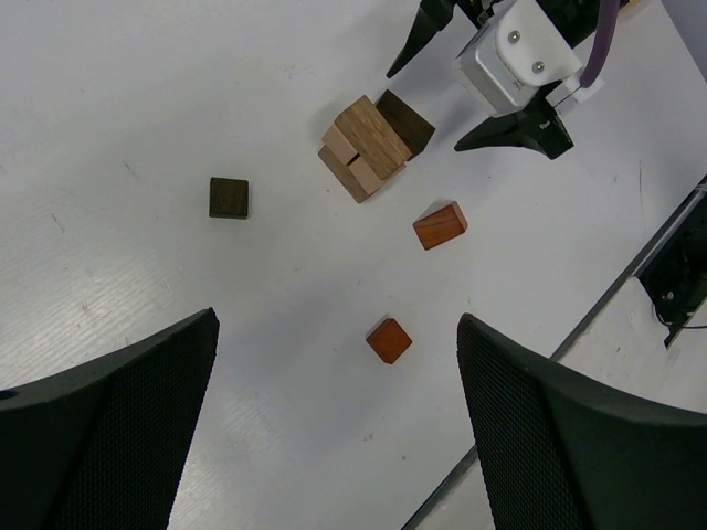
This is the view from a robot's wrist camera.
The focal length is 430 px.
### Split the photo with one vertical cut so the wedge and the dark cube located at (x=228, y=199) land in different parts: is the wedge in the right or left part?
Right

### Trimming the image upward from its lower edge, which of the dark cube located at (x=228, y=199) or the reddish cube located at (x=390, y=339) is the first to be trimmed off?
The reddish cube

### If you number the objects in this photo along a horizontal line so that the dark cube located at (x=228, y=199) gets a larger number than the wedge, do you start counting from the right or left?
Right

